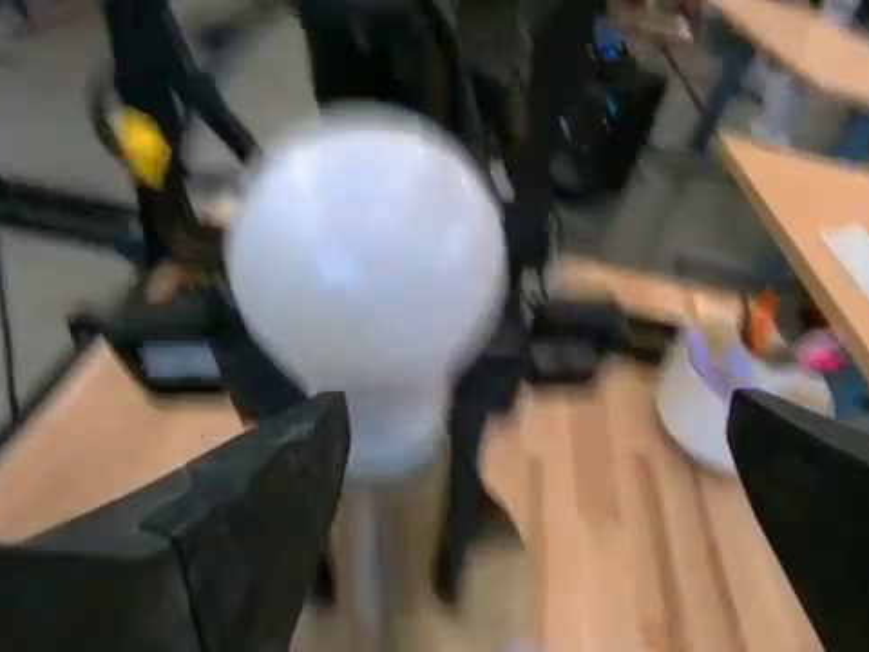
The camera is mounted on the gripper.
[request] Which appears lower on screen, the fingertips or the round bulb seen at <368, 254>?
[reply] The fingertips.
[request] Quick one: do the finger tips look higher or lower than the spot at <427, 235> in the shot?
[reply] Lower.
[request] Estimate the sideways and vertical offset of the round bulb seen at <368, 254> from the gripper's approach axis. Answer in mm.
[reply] Left: 32 millimetres and up: 30 millimetres.
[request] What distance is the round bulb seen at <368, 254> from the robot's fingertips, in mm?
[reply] Approximately 46 millimetres.
